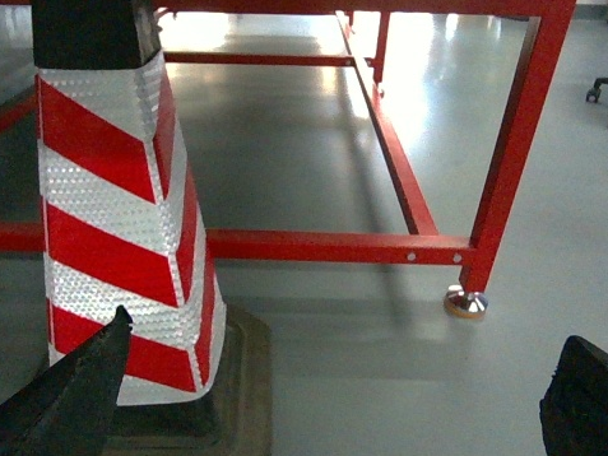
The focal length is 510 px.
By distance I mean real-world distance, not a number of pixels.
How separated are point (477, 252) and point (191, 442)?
55.2 cm

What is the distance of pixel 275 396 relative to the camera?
77.2 cm

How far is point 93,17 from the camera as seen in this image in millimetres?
443

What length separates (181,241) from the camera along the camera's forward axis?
571 millimetres

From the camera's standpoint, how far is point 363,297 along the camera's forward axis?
97.8 centimetres

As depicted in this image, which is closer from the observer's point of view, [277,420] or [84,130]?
[84,130]

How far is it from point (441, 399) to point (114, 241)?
0.541 meters

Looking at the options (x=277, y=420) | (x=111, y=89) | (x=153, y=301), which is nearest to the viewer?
(x=111, y=89)

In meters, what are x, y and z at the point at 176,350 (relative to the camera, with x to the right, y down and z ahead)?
(-0.153, 0.148, 0.604)

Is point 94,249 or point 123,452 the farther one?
point 123,452

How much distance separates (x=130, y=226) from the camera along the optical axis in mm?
529

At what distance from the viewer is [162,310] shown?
0.577 meters

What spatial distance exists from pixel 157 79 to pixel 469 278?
64.9 cm

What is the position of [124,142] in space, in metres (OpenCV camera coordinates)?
(-0.176, -0.084, 0.490)

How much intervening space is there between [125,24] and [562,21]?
548 mm

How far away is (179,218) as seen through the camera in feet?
1.862

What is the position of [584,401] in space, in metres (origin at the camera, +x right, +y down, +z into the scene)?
(0.048, 0.030, 0.089)

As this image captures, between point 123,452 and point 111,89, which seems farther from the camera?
point 123,452

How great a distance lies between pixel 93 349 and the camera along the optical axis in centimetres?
8.7

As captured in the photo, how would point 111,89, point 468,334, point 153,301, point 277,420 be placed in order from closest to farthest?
point 111,89
point 153,301
point 277,420
point 468,334

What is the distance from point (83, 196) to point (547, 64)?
616mm

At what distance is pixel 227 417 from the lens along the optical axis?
701 mm

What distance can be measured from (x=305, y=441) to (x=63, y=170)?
48.0 cm
